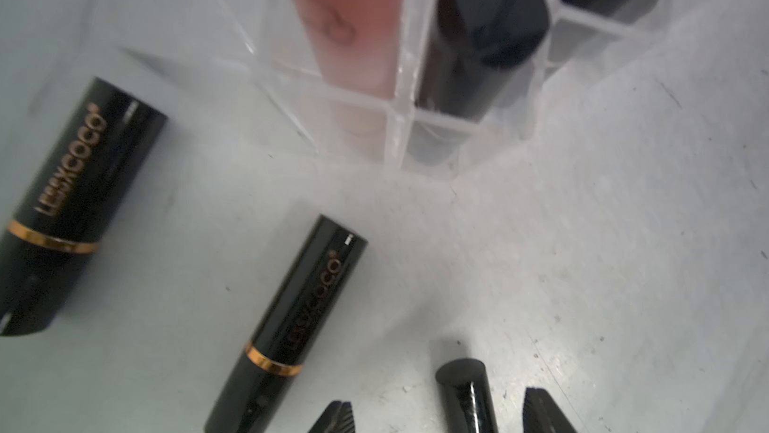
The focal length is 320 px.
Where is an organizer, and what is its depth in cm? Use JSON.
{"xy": [198, 9], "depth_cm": 11.2}
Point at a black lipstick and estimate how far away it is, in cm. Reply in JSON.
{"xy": [270, 363], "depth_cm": 10.5}
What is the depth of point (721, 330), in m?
0.15
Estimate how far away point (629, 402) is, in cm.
14.1
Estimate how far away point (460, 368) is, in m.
0.12
